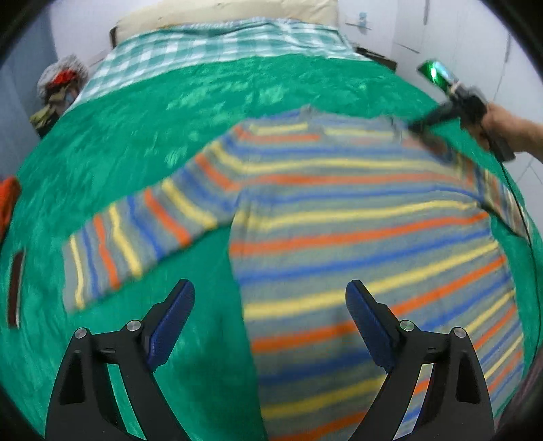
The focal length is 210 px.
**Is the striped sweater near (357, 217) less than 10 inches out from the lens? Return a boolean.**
True

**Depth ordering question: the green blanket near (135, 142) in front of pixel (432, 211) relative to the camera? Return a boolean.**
False

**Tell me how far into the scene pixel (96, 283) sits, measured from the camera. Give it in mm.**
Estimated at 157 millimeters.

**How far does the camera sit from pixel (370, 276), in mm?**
About 159 millimeters from the camera.

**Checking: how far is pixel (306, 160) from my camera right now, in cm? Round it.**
Estimated at 23 centimeters.

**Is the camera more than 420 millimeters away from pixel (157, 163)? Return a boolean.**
False

